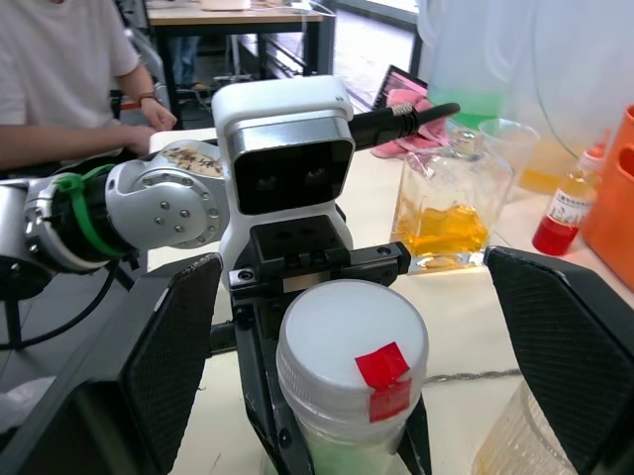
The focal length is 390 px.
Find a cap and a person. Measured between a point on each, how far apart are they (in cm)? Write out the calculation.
Cap: at (352, 341), depth ~ 9.9 cm
Person: at (59, 80), depth ~ 86.8 cm
Gap across the image ~ 70.3 cm
Depth gap = 86.8 - 9.9 = 76.9 cm
Total distance = sqrt(gap across the image**2 + depth gap**2) = sqrt(70.3**2 + 76.9**2) = 104.2 cm
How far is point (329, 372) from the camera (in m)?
0.092
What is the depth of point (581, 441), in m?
0.068
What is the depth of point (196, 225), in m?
0.230
